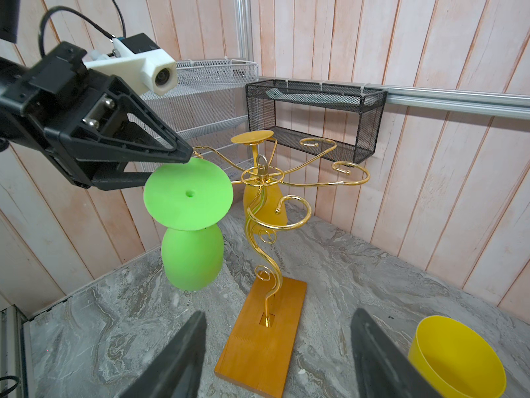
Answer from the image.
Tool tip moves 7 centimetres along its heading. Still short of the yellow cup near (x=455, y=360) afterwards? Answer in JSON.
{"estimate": true}
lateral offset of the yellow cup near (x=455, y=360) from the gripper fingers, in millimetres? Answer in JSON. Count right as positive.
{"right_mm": 234}
